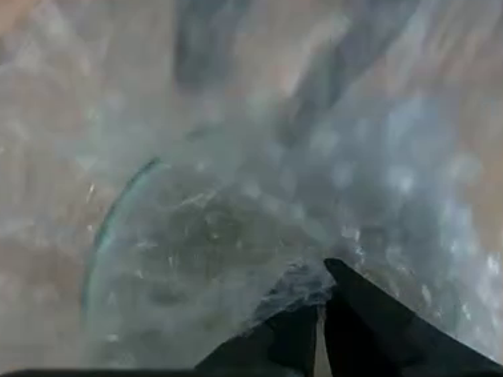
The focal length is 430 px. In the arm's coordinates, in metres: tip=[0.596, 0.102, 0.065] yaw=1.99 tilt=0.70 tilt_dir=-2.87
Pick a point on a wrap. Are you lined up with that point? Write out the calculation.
Wrap: pixel (309, 269)
Going straight down, the gripper lands at: (290, 314)
Gap right in the image ≈ -0.009 m (measured parallel to the ground, though from here the point appears right of the landing spot)
Gap up in the image ≈ 0.001 m
Image right, in the arm's axes = (cos(yaw), sin(yaw)) = (cos(1.99), sin(1.99)) = (-0.407, 0.913)
Image up, in the arm's axes = (-sin(yaw), cos(yaw)) = (-0.913, -0.407)
Move = gap right × image right + gap up × image up = -0.009 × (-0.407, 0.913) + 0.001 × (-0.913, -0.407) = (0.003, -0.009) m
New position = tip + move = (0.596, 0.102) + (0.003, -0.009) = (0.599, 0.093) m
Distance to move = √(0.003² + (-0.009)²) = 0.009 m
Lined up (within 0.02 m)? 0.009 < 0.02, so yes
